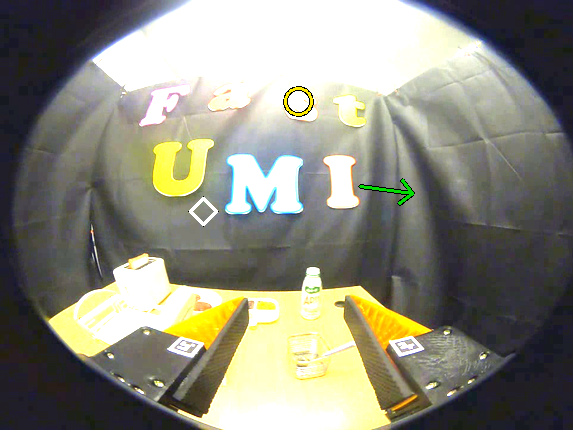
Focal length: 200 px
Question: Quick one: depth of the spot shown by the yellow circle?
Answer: 0.904m

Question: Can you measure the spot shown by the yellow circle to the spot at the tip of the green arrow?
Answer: 0.825m

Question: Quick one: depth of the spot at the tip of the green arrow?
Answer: 0.822m

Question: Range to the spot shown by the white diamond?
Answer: 0.826m

